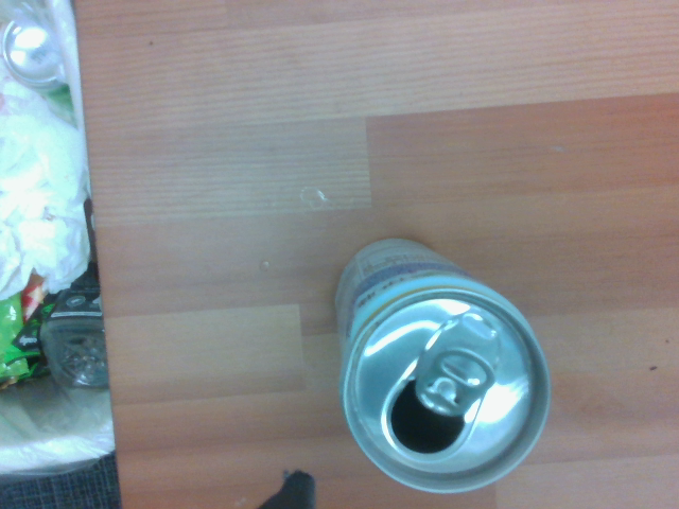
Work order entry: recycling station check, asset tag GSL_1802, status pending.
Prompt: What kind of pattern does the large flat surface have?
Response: Wood grain in plank-like strips

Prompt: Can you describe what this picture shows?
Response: An opened drink can stands on a wood-patterned surface, with a bag of discarded packaging and other trash along the left edge.

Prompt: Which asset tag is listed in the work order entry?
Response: GSL_1802

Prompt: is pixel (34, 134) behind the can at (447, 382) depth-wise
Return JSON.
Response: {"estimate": true}

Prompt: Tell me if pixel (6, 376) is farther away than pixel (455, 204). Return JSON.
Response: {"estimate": true}

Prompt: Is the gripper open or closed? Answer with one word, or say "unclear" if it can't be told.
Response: Unclear

